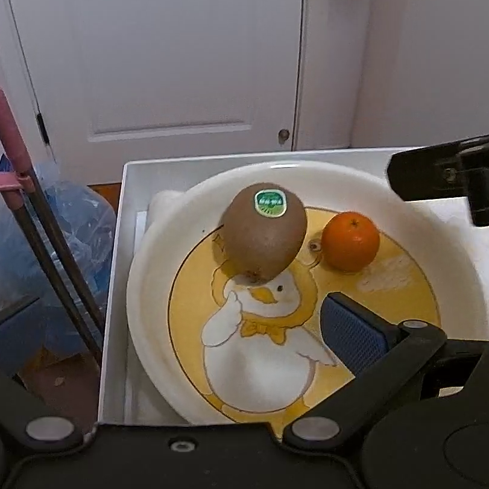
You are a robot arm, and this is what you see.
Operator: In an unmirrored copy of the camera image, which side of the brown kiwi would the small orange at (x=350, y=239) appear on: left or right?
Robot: right
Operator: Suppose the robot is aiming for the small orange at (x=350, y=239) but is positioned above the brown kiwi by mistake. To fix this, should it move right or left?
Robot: right
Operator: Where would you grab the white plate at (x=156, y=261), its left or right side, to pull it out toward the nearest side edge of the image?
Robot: left
